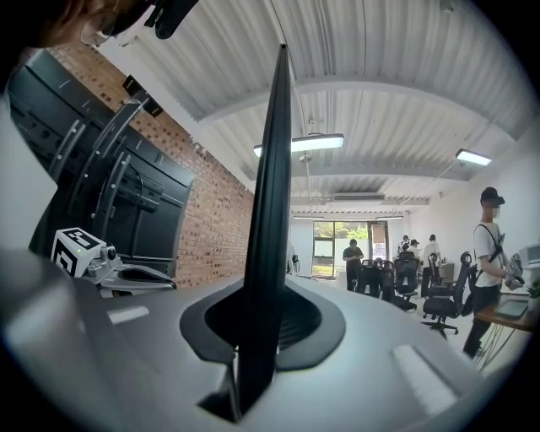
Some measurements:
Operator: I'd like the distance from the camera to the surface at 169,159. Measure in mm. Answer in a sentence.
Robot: The z-distance from the camera to the surface at 169,159 is 558 mm.
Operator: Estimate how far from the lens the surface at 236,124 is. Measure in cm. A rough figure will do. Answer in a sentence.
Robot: The surface at 236,124 is at a depth of 150 cm.
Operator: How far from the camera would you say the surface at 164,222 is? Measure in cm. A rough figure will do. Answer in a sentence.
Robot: Relative to the camera, the surface at 164,222 sits at a depth of 53 cm.
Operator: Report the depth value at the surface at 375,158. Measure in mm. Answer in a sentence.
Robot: The range from the camera to the surface at 375,158 is 1718 mm.
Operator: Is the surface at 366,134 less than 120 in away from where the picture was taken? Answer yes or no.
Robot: Yes
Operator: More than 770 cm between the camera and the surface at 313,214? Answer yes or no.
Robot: No
